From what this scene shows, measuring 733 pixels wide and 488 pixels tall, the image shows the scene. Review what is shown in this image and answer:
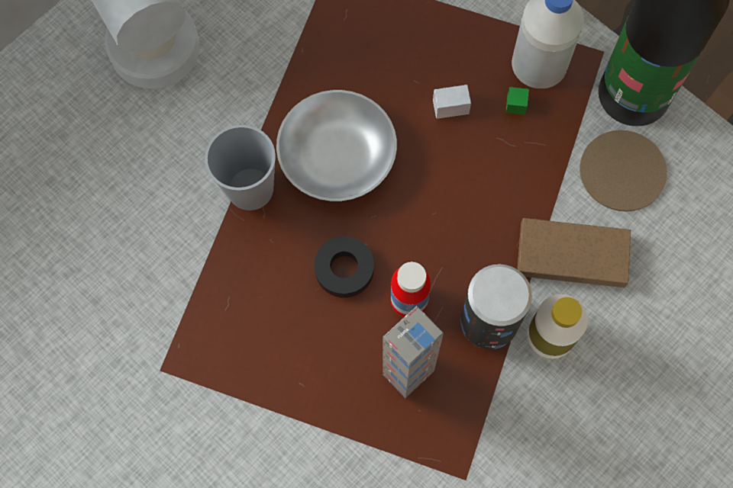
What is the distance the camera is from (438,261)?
1235mm

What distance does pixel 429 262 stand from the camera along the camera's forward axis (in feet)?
4.051

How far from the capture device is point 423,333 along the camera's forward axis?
39.88 inches

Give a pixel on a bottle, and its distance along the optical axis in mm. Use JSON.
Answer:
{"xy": [557, 325], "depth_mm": 1112}

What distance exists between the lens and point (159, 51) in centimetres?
127.3

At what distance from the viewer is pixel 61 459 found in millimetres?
1172

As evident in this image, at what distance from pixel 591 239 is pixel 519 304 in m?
0.176

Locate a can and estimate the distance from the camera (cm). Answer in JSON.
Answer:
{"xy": [495, 306], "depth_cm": 109.2}

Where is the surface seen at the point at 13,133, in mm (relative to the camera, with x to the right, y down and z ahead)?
(-430, -134, 1293)

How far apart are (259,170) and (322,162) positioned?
3.00 inches

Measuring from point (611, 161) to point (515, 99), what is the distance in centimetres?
13.6

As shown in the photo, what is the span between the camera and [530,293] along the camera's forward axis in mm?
1098

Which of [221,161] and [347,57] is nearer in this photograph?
[221,161]

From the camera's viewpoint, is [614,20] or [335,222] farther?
[614,20]

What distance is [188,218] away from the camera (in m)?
1.256

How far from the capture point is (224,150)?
121.0 cm

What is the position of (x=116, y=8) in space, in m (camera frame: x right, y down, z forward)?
(-0.274, -0.259, 1.163)

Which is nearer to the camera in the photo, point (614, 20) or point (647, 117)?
point (647, 117)

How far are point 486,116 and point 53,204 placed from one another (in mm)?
531
